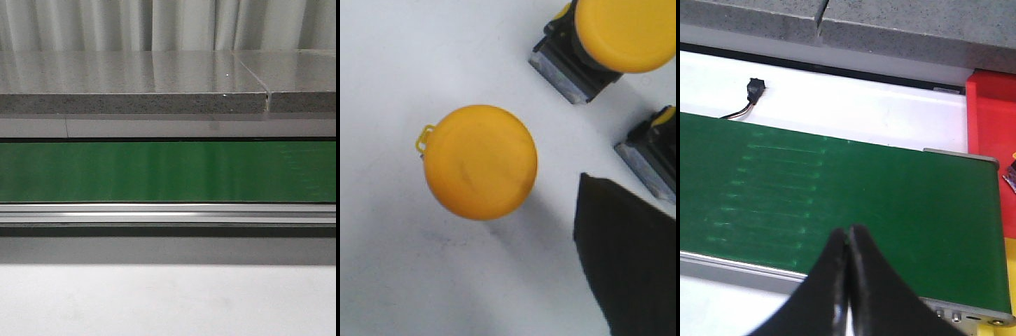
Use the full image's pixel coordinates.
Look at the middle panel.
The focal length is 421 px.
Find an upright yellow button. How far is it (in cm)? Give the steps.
Location: (480, 161)
Edges: (462, 107), (499, 217)
Size in pixels = √((499 − 462)² + (217 − 107)²) = 116 px
Actual size ≈ 3.8 cm
Distance from the camera = focal length × actual size ÷ size in pixels = 421 × 3.8 ÷ 116 = 13.8 cm
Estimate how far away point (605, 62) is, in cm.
14.6
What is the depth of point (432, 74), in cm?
21.8
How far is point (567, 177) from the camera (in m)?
0.213
